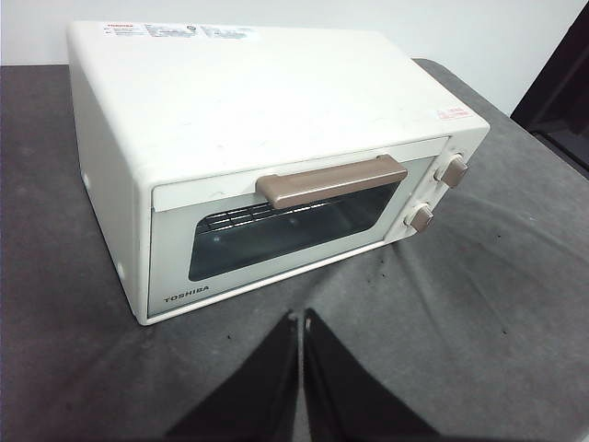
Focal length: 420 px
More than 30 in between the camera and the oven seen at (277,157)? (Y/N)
N
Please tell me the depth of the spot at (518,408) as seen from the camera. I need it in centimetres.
45 cm from the camera.
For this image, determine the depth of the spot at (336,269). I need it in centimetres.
Looks like 52 cm.
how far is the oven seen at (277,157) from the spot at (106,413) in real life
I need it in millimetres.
~251 mm
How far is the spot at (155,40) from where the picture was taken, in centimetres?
37 cm, roughly.
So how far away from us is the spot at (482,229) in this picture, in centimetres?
Estimated at 66 cm.
